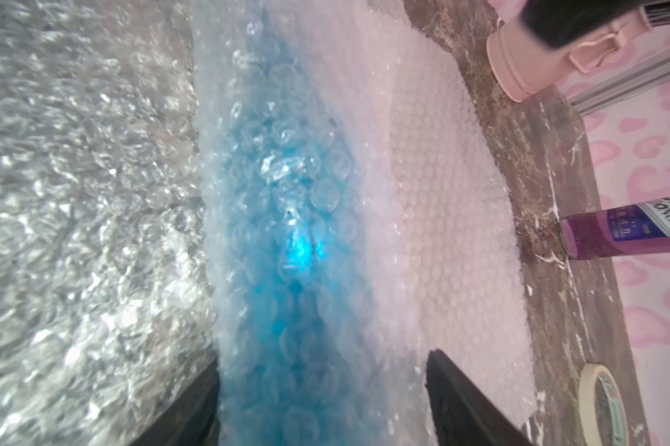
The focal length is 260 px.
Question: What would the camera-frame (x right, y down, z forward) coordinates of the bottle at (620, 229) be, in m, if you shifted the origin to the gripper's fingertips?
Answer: 0.311, -0.039, 0.178

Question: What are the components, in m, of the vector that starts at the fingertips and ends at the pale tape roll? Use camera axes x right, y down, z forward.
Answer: 0.280, 0.101, 0.174

